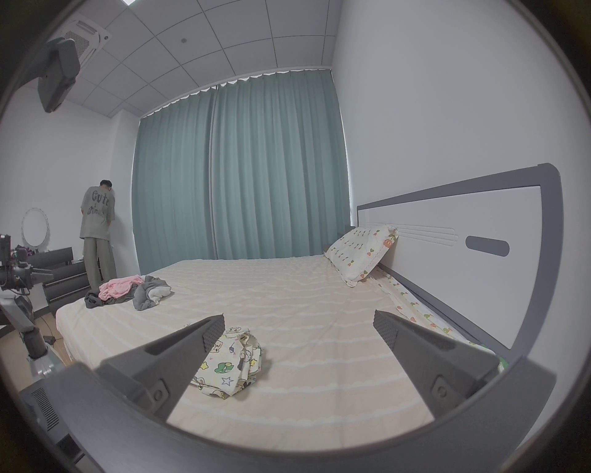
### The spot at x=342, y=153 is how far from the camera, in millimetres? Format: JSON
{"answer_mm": 1696}

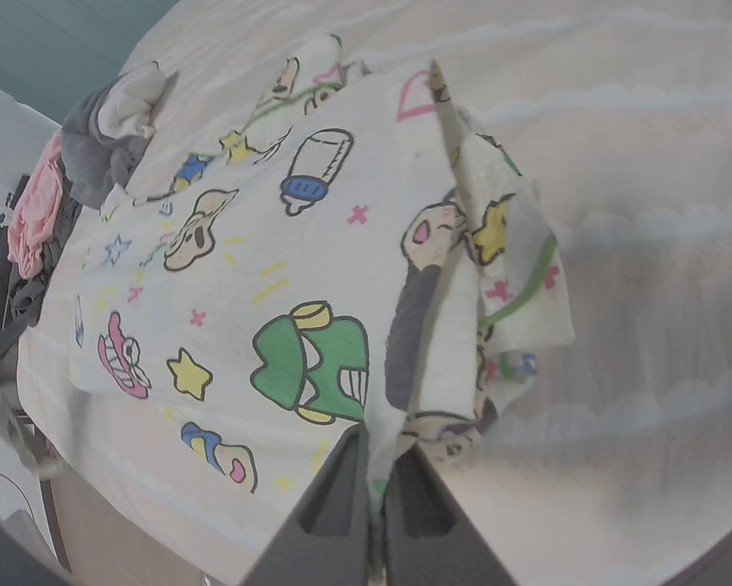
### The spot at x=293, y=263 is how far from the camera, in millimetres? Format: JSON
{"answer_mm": 99}

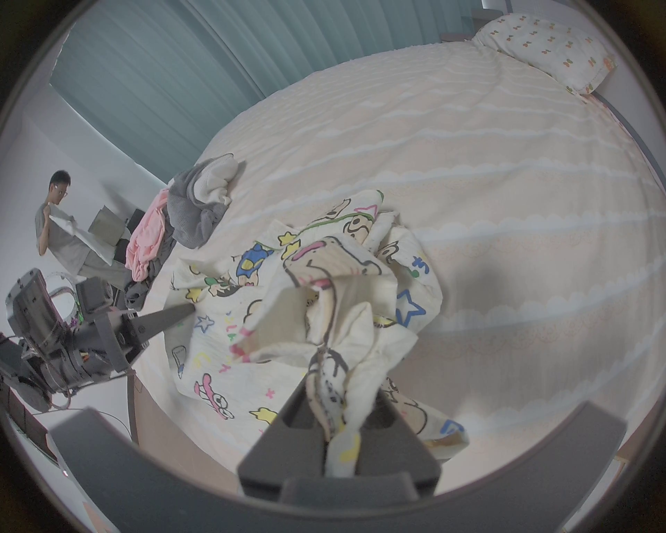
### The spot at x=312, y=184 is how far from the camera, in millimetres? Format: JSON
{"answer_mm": 237}

